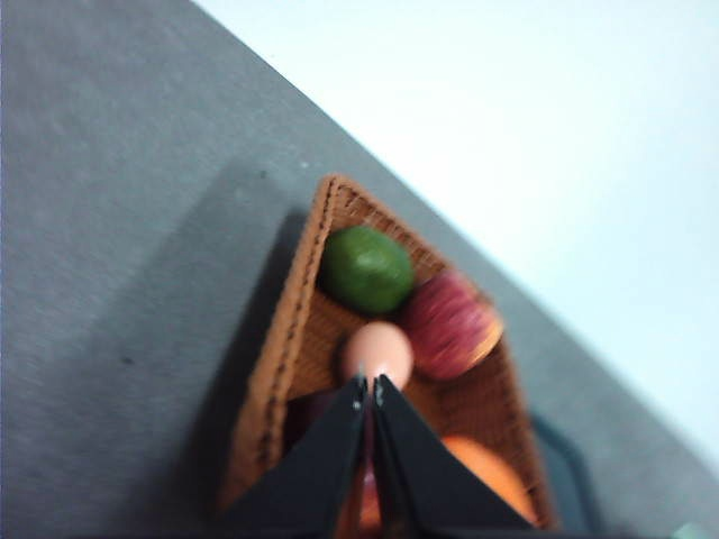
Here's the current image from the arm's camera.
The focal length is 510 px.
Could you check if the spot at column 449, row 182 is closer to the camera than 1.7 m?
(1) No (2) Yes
2

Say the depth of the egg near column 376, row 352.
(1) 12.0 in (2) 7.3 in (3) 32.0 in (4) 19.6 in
1

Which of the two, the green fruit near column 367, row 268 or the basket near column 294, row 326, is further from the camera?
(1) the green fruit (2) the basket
1

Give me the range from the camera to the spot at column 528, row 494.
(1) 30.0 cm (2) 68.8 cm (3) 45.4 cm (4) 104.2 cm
1

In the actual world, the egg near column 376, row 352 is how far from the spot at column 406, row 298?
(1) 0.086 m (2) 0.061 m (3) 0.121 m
1

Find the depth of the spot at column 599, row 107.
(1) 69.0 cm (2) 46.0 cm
1

